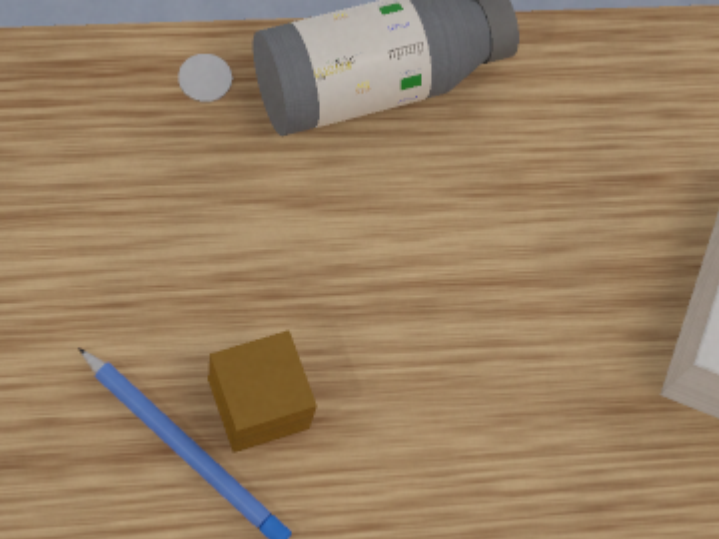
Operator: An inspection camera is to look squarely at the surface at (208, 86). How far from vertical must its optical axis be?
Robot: about 1 deg
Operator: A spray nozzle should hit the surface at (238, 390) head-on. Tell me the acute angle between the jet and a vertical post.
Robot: about 0 deg
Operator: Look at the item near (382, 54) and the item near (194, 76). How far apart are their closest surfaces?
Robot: about 12 millimetres
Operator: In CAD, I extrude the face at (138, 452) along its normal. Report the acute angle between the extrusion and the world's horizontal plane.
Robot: about 90 deg
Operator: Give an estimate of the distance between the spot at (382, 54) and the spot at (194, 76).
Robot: about 91 millimetres
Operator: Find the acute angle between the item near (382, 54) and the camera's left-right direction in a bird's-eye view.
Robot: about 19 deg
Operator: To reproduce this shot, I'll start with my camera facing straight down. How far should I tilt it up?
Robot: about 24 deg
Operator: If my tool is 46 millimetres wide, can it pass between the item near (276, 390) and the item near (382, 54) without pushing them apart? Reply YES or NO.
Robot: YES
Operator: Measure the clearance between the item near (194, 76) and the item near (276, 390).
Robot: about 126 millimetres
